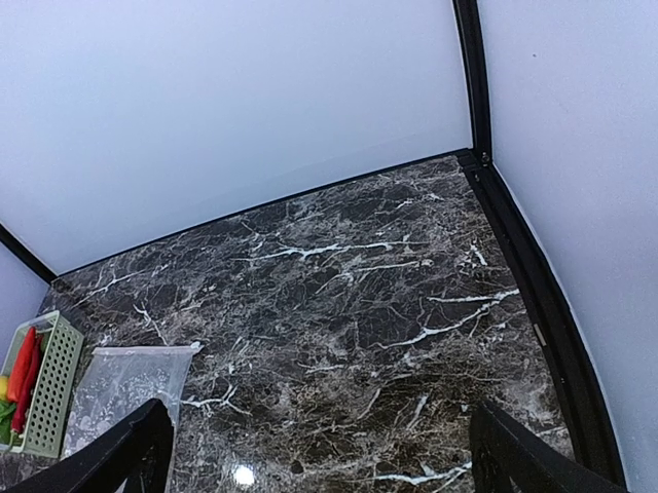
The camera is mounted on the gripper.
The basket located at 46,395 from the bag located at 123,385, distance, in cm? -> I get 17.9 centimetres.
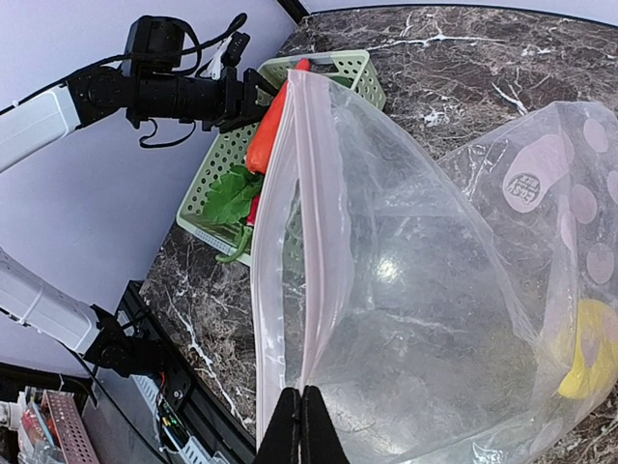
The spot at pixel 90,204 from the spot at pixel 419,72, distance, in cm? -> I get 59.7 centimetres.
